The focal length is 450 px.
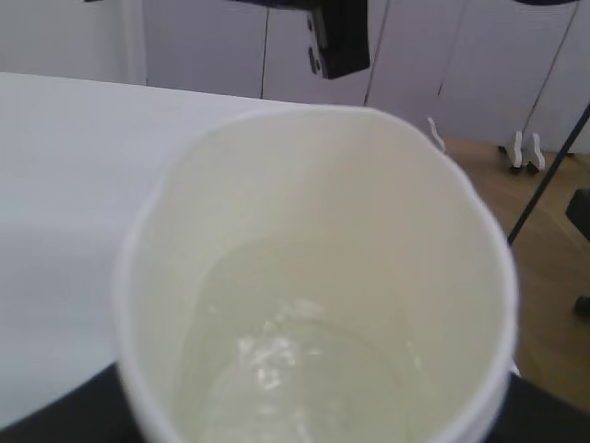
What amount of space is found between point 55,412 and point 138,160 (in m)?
0.325

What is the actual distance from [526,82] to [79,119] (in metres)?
1.935

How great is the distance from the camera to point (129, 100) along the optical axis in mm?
466

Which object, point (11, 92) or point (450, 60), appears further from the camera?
point (450, 60)

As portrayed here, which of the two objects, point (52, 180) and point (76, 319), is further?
point (52, 180)

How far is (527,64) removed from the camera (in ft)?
6.064

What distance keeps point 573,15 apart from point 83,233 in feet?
6.679

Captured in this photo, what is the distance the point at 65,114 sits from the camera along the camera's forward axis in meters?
0.420

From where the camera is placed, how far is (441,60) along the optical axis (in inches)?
69.43

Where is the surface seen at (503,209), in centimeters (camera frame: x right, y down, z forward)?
(81.5, 1.4, 178.4)

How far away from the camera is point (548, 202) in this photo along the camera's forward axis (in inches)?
74.07

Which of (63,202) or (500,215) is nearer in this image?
(63,202)

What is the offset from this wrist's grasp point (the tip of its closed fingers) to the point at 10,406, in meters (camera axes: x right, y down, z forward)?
(-0.124, 0.054, 0.074)

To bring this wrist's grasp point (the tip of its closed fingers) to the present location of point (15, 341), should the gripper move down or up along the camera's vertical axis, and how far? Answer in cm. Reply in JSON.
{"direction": "down", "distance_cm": 3.4}

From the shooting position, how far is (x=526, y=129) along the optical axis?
6.751 feet

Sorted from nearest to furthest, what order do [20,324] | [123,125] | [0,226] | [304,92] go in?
[20,324]
[0,226]
[123,125]
[304,92]

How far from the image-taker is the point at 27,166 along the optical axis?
1.128 ft

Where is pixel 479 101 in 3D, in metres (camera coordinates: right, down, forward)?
(0.776, -0.442, 1.917)

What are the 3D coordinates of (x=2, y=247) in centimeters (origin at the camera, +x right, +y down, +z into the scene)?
(-17.3, 2.4, 27.1)

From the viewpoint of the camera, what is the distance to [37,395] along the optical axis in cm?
20.0

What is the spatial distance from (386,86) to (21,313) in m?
1.713

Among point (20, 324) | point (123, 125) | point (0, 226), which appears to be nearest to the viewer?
point (20, 324)

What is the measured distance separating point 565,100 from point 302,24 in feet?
4.147

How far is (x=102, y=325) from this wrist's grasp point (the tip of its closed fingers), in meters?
0.155

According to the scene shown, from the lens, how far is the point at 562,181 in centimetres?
205.0

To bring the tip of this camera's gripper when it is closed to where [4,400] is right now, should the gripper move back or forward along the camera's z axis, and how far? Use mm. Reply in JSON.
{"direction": "forward", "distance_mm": 76}

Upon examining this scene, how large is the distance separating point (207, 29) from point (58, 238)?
131.4 centimetres
